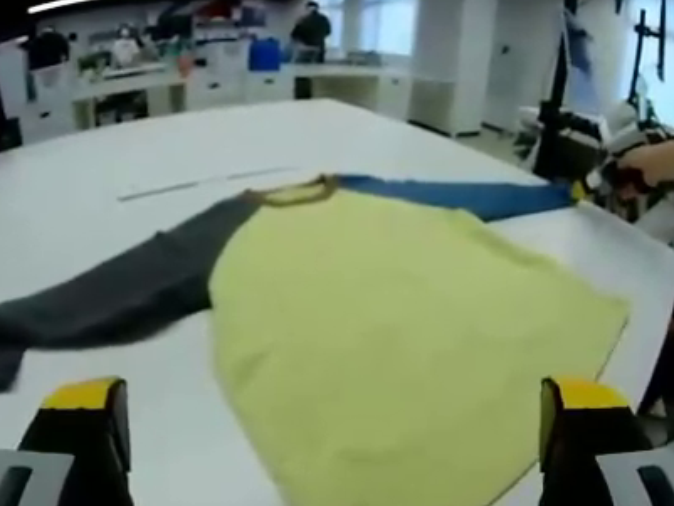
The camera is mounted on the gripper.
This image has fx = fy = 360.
What's the distance from my viewpoint to the garment at pixel (x=404, y=343)? Say it as you would aloud. Answer: Two hundred seventy-four millimetres
How much is the distance from the garment at pixel (x=404, y=343) to the white table at pixel (x=115, y=172)? Say it as you would aloud. Answer: Five hundred fifty-nine millimetres
distance from camera to the white table at pixel (x=115, y=172)? Say it as you would aloud. Answer: Five hundred thirty-three millimetres
Where along the depth axis is pixel (x=610, y=123), counting from the camera? Say it as you would aloud. Answer: Four hundred twelve millimetres
How far into the scene is pixel (x=200, y=105), counting from the camera? Say it as you would aloud. Answer: Two thousand one hundred thirty-two millimetres
what is distance between pixel (x=91, y=224) and pixel (x=610, y=123)
Say it as you would aloud. Answer: Seven hundred seventy-two millimetres
Distance of pixel (x=200, y=105) relative to pixel (x=501, y=271)? Say it as you would aloud. Answer: Two thousand three hundred sixteen millimetres
